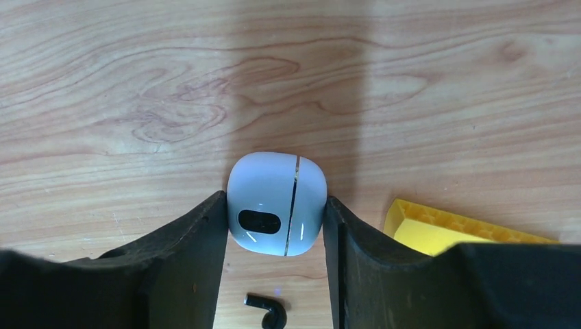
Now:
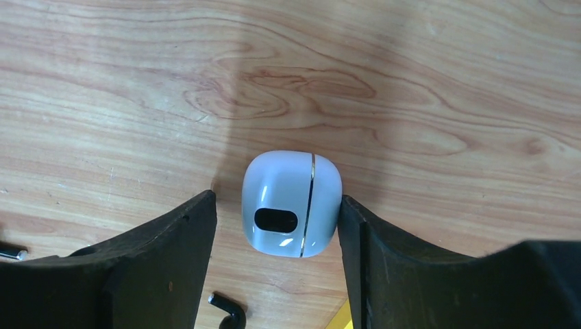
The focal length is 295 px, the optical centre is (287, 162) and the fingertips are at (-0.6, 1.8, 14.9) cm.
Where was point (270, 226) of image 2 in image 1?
[255, 227]
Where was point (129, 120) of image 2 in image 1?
[105, 171]
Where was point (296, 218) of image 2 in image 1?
[279, 220]
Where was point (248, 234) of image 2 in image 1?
[236, 238]
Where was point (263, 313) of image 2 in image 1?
[298, 302]
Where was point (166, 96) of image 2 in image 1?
[121, 141]
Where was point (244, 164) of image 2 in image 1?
[217, 176]
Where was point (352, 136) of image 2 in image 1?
[298, 116]
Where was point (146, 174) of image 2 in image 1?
[141, 210]
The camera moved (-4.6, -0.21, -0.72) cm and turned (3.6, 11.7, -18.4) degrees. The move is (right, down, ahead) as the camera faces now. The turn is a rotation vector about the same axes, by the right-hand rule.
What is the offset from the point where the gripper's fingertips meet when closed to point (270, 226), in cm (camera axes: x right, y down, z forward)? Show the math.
Match in image 1: (255, 227)
Lens distortion: small
Without the rotation = (255, 227) rotated by (-3.6, -11.7, 18.4) degrees = (168, 226)
Shift in x = 168 - 270 = -102 px
Pixels from centre = 168 - 287 = -119 px
Depth = (focal length * move right - pixels from centre * move ahead) / shift = (295 * (-4.6) - (-119) * (-0.72)) / (-102) = (-1357 - 85.68) / (-102) = -1442.68 / (-102) = 14.1 cm
Right of the camera = (x - centre x) * depth / focal length = (270 - 287) * 14.1 / 295 = -0.8 cm
Down from the camera = (y - centre y) * depth / focal length = (226 - 162) * 14.1 / 295 = 3.1 cm
From the fingertips = (right, down, depth) - fingertips = (-0.8, 3.1, 14.1) - (-0.6, 1.8, 14.9) = (-0.2, 1.3, -0.8) cm
If I closed now, would that point be between the fingertips? yes
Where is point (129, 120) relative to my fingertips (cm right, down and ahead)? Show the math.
Match in image 1: (105, 171)
Lens distortion: small
Without the rotation = (105, 171) rotated by (-3.6, -11.7, 18.4) degrees = (15, 114)
Shift in x = 15 - 129 = -114 px
Pixels from centre = 15 - 287 = -272 px
Depth = (focal length * move right - pixels from centre * move ahead) / shift = (295 * (-4.6) - (-272) * (-0.72)) / (-114) = (-1357 - 195.84) / (-114) = -1552.84 / (-114) = 13.6 cm
Right of the camera = (x - centre x) * depth / focal length = (129 - 287) * 13.6 / 295 = -7.3 cm
Down from the camera = (y - centre y) * depth / focal length = (120 - 162) * 13.6 / 295 = -1.9 cm
From the fingertips = (right, down, depth) - fingertips = (-7.3, -1.9, 13.6) - (-0.6, 1.8, 14.9) = (-6.7, -3.7, -1.3) cm
If I closed now, would that point be between the fingertips? no
